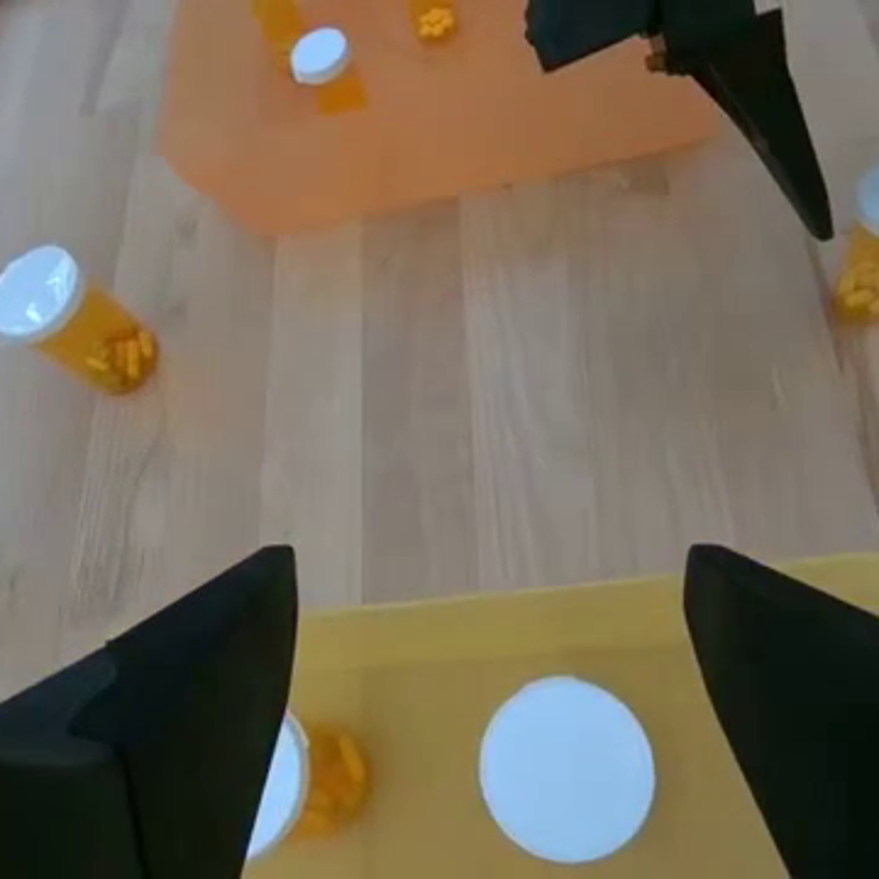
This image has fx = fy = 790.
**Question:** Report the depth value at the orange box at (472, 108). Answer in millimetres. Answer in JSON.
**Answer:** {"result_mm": 316}

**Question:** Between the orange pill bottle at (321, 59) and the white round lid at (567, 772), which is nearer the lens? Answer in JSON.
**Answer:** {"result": "white round lid"}

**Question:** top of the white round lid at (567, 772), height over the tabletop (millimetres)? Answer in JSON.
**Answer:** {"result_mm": 68}

